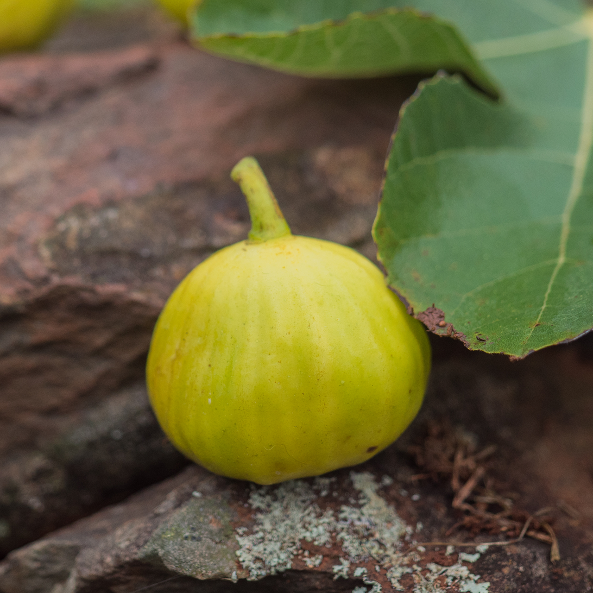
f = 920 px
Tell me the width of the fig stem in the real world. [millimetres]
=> I'd estimate 5 mm.
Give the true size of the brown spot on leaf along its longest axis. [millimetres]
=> It measures roughly 12 mm.
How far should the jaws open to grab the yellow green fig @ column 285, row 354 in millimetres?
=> Approximately 43 mm.
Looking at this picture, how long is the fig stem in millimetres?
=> Somewhere around 15 mm.
